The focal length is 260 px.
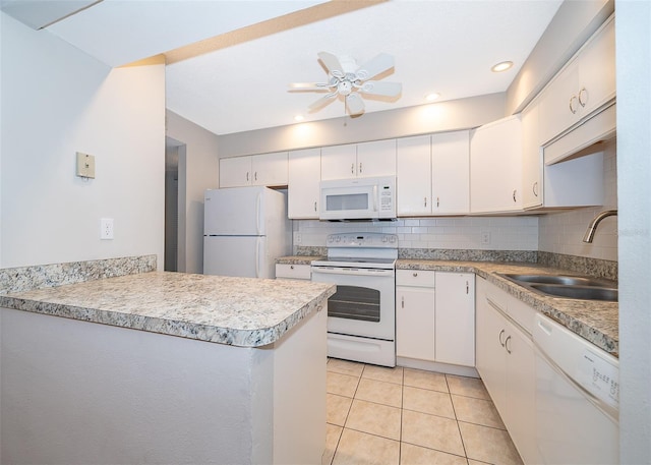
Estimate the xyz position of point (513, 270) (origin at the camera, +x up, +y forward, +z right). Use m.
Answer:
(-0.28, 1.92, 1.39)

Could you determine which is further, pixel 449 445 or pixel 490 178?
pixel 490 178

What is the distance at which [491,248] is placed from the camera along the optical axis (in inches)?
100

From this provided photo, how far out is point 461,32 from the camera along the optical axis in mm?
1560

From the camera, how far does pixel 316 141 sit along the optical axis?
9.29ft

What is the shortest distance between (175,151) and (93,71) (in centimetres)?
224

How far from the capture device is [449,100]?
2.38 metres

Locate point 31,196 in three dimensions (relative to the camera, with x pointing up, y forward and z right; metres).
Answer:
(0.15, 1.10, -1.24)

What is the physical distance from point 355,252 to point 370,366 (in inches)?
44.6

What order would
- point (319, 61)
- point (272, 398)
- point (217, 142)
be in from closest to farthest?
point (272, 398) → point (319, 61) → point (217, 142)

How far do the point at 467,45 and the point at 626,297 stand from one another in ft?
5.78

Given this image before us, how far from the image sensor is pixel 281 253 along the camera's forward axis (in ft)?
9.76

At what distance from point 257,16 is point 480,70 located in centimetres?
171

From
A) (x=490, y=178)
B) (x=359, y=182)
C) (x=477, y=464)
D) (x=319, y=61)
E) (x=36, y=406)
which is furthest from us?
(x=359, y=182)

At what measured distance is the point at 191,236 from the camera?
291cm

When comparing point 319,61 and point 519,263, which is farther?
point 519,263

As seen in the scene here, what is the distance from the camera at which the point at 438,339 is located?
2.19 metres

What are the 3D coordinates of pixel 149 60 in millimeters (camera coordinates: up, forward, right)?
(1061, 1606, -1090)

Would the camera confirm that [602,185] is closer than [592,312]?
No

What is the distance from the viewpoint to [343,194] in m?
2.67

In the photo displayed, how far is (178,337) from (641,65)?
126 centimetres

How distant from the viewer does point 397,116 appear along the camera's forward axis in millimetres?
2557

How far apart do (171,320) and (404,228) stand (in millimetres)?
2475
